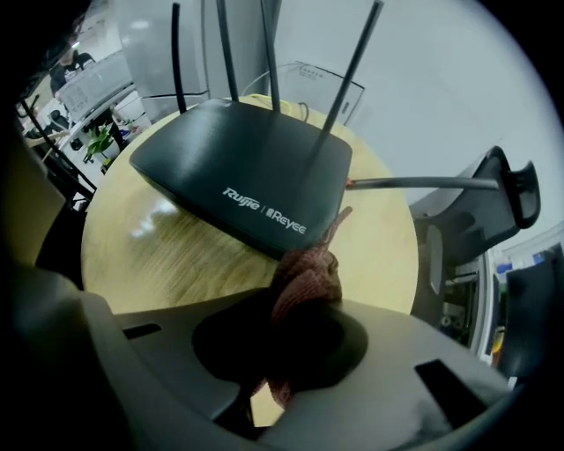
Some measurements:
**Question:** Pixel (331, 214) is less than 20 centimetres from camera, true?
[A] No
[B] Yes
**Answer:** B

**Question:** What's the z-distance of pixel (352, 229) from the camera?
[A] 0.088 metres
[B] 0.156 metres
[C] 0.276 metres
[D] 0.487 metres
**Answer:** B

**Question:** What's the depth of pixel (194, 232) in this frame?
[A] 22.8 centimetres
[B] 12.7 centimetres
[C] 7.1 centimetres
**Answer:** B

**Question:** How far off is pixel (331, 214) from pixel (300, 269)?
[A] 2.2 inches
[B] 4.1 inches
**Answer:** A

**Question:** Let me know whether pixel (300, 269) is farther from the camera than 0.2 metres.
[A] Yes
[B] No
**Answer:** B

